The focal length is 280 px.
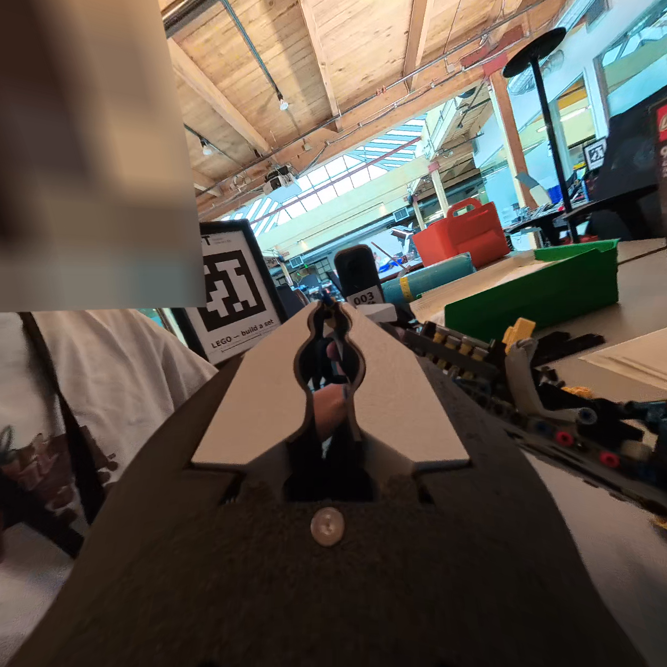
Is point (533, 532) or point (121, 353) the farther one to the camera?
point (121, 353)

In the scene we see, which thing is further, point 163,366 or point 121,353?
point 163,366

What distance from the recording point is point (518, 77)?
170.15 inches

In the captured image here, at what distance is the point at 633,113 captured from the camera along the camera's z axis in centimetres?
109.8

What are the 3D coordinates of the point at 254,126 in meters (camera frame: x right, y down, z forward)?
(-1.173, -3.090, 4.173)

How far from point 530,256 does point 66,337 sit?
32.23 inches

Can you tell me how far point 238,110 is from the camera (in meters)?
3.68

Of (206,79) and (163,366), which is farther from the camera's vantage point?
(206,79)

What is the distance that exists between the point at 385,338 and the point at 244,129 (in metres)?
4.74

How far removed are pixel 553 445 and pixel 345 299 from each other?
0.24m

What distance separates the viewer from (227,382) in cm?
8.6

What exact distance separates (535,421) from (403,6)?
4862 mm

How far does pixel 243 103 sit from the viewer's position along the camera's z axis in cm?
364.0

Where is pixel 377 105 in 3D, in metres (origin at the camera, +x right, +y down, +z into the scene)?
(0.694, -3.623, 4.452)

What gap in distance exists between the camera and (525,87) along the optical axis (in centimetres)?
442.3

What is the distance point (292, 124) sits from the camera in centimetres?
446.1

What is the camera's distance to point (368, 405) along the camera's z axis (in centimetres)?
7.8

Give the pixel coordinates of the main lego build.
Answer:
(523, 389)
